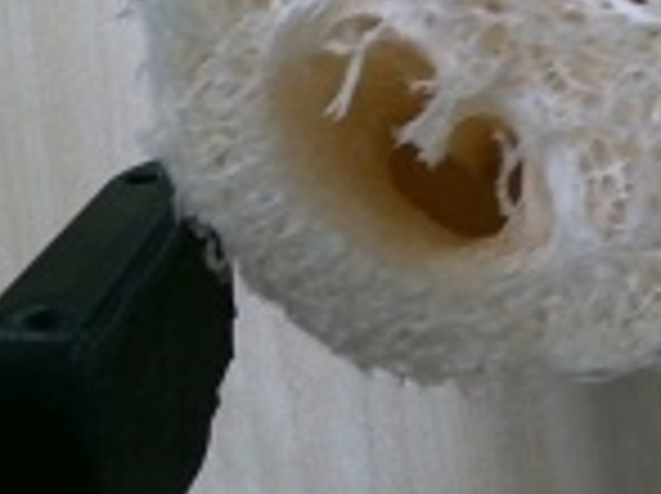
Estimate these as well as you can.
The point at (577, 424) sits 0.151 m from the camera.
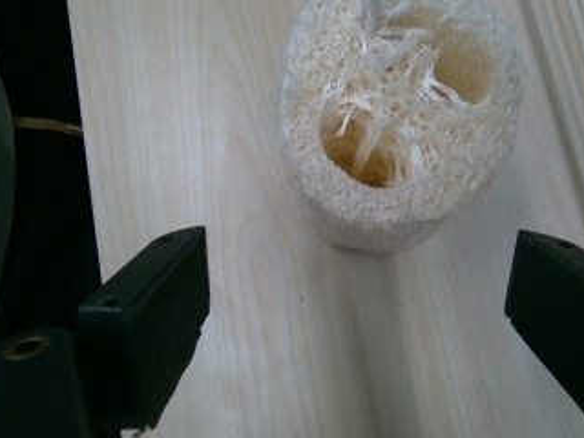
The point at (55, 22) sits 0.319 m from the camera.
